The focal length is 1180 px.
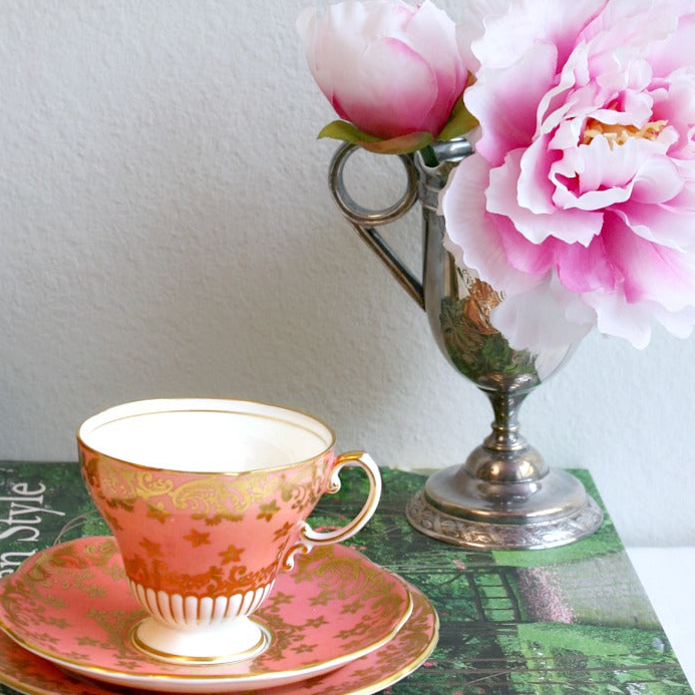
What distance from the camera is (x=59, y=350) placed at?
31.1 inches

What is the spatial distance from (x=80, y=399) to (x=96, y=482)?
33 centimetres

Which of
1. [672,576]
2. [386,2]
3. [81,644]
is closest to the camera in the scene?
[81,644]

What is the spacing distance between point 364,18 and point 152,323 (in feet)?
0.94

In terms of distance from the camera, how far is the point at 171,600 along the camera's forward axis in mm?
490

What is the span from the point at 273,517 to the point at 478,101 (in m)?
0.21

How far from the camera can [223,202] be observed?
77cm

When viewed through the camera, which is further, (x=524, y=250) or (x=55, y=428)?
(x=55, y=428)

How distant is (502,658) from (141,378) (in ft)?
1.17

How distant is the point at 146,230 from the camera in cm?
77

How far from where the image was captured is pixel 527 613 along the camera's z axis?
0.58 m

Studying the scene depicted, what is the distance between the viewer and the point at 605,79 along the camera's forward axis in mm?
525

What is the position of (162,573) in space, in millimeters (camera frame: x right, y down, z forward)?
(-76, 93, 485)

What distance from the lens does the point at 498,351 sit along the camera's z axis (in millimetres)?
659

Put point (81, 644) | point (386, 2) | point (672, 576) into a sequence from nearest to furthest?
point (81, 644) < point (386, 2) < point (672, 576)

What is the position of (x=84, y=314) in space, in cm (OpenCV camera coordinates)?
(-17, -2, 78)

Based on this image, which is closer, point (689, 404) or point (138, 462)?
point (138, 462)

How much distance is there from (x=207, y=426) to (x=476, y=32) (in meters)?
0.23

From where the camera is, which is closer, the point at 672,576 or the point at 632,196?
the point at 632,196

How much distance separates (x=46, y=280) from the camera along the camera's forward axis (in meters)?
0.78

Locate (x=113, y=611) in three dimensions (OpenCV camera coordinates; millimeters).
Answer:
(-106, 119, 531)

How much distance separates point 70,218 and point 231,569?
0.36 m

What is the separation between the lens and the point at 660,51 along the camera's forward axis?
1.76 feet
